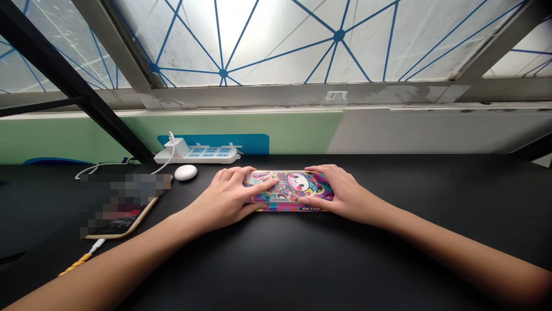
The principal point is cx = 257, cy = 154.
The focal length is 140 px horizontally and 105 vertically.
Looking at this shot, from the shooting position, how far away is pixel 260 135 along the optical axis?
40.8 centimetres

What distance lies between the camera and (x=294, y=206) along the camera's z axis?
0.268 m

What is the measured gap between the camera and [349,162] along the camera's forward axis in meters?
0.439

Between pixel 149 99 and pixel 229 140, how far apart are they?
0.269 metres

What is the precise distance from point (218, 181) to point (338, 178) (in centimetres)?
21.1

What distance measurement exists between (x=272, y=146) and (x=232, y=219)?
288 millimetres

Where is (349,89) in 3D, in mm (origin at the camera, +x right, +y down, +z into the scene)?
(246, -232, 365)

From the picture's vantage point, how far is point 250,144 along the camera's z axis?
1.410 ft

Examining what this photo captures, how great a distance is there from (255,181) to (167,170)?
11.59 inches

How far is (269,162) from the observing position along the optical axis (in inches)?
18.68

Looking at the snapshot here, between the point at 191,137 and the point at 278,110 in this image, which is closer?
the point at 278,110

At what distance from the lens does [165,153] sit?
0.396 m

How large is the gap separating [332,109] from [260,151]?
0.815 ft

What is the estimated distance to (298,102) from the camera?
1.285 ft

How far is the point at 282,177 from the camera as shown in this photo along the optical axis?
0.906 ft

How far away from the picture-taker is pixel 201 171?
1.232 ft

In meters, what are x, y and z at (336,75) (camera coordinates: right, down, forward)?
(0.199, -0.263, 0.345)

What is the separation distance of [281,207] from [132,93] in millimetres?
616

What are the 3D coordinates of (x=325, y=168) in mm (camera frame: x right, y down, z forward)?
(126, 35, 255)

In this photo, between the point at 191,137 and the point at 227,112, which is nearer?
the point at 227,112
